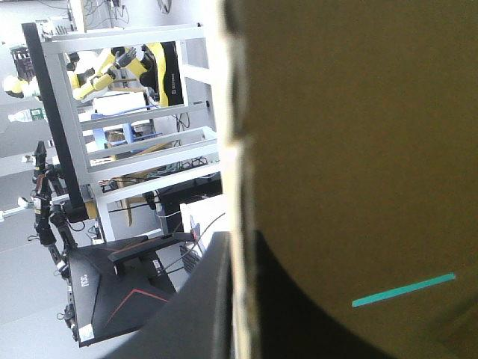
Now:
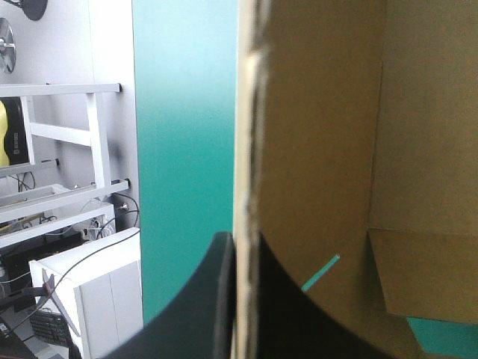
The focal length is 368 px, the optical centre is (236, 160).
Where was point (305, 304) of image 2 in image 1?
on the gripper
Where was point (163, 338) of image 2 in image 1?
on the gripper
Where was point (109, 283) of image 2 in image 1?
hidden
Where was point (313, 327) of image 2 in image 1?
on the gripper
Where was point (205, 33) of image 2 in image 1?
out of view
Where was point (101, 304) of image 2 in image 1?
hidden
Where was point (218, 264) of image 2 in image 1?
on the gripper
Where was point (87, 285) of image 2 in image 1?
hidden
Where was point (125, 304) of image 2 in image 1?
hidden
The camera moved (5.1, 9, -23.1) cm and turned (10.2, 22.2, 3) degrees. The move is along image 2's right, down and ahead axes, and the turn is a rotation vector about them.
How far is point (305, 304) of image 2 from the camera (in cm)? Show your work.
Same point in image 1: it moves with the camera, so can't triangulate
Depth by eye ≈ 7.6 cm
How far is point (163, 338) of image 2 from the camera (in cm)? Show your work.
Same point in image 1: it moves with the camera, so can't triangulate
Depth by eye ≈ 6.4 cm
